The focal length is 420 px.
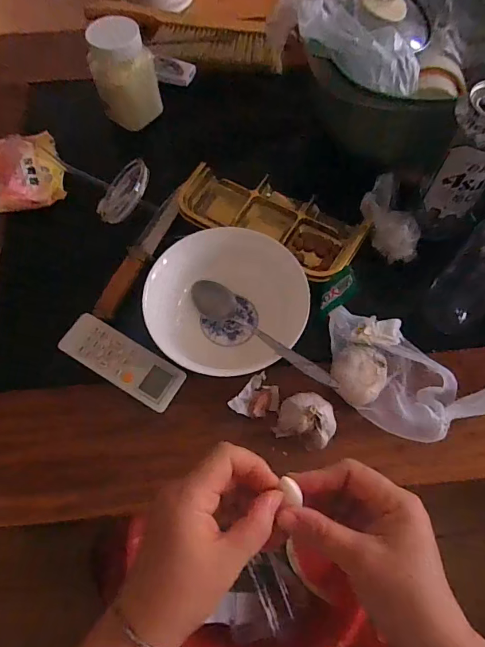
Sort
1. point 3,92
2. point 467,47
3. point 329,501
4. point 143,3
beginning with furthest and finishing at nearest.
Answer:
1. point 143,3
2. point 3,92
3. point 467,47
4. point 329,501

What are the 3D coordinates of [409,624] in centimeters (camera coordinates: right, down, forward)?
(9.6, 17.3, 24.0)

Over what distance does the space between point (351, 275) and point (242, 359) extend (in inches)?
5.55

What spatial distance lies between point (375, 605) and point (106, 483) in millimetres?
260

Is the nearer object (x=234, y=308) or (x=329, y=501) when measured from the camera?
(x=329, y=501)

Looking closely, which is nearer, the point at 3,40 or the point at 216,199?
the point at 216,199

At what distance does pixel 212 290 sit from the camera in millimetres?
458

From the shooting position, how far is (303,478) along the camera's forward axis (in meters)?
0.287

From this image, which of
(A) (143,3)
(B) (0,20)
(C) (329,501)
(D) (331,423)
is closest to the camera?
(C) (329,501)

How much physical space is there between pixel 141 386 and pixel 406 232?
0.321 m

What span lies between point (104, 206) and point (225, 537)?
0.405m

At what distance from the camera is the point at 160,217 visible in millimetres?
507

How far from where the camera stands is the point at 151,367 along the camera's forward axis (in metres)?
0.426

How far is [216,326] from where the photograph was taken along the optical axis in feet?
1.475

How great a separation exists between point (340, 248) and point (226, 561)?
0.354 meters

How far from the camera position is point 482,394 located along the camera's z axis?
401 millimetres

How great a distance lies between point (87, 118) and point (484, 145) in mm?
538

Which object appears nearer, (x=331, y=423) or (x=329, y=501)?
(x=329, y=501)

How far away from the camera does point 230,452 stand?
0.269 m

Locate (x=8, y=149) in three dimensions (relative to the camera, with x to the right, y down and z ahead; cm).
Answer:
(-29.3, -21.8, 52.3)

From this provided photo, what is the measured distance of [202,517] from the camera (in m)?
0.249

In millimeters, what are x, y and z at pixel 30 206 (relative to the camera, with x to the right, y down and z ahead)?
(-261, -144, 512)

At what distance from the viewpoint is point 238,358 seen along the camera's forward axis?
0.429m
